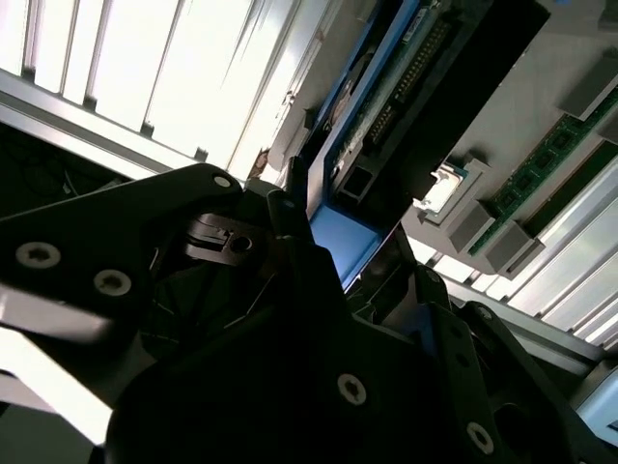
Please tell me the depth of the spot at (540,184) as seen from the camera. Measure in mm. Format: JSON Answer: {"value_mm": 239}
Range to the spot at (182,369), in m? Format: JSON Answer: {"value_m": 0.064}
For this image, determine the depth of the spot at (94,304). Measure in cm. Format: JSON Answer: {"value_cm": 6.0}
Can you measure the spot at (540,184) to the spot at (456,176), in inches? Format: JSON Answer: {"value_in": 2.0}
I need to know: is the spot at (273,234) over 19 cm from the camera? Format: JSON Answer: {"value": false}
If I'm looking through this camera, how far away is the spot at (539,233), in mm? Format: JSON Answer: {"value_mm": 270}
